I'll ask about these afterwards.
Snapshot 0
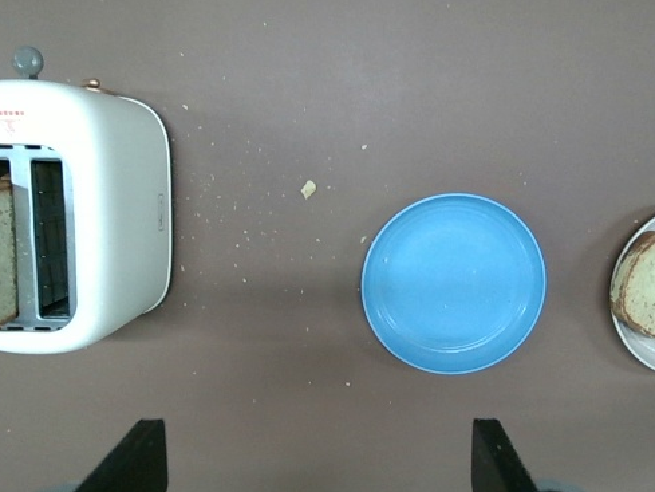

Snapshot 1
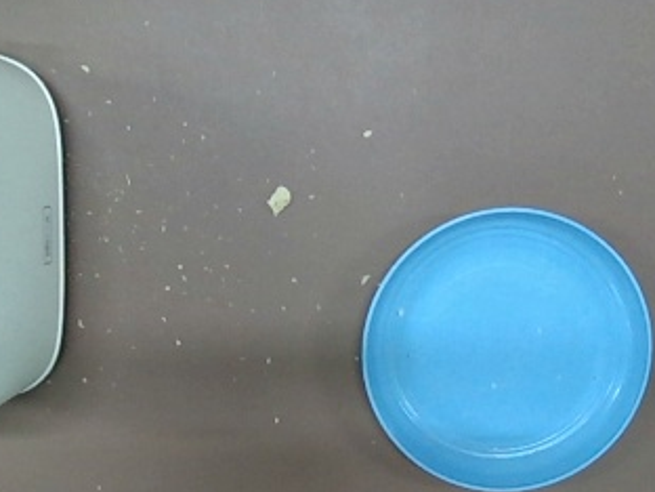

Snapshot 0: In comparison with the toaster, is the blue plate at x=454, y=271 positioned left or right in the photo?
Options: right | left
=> right
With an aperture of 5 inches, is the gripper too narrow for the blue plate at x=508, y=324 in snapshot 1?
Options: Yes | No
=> Yes
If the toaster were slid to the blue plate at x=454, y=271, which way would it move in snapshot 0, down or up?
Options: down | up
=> down
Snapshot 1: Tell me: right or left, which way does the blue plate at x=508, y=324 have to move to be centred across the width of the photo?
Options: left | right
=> left
